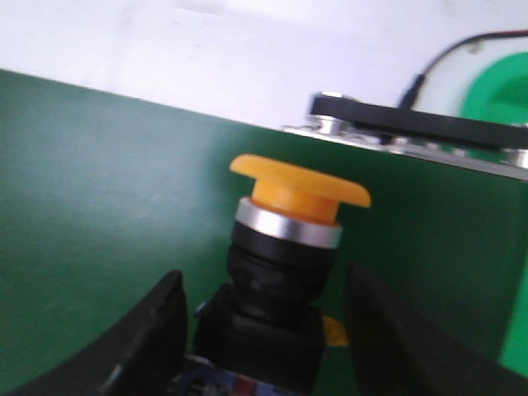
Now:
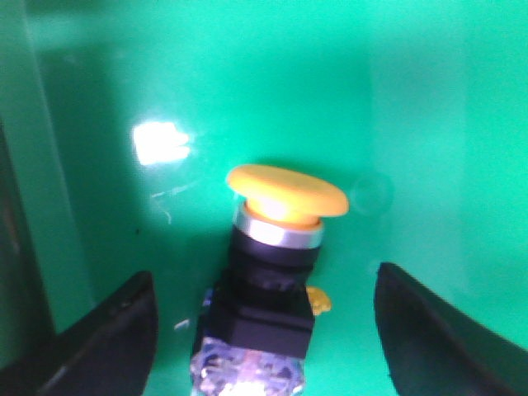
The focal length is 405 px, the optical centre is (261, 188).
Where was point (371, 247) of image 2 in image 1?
out of view
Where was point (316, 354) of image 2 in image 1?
out of view
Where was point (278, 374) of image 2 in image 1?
out of view
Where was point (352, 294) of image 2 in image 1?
out of view
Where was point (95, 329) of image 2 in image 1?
on the gripper
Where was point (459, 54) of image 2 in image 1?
out of view
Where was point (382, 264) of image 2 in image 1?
on the gripper
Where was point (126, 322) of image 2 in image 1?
on the gripper
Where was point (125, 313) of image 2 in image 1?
on the gripper
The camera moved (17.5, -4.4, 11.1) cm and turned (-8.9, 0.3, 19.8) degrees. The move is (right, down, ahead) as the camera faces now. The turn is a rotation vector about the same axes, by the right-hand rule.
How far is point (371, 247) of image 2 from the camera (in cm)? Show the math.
Match in image 1: out of view, so can't triangulate
Depth by eye ≈ 15.2 cm
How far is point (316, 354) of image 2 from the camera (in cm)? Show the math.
Match in image 1: out of view, so can't triangulate
Depth by eye ≈ 15.7 cm
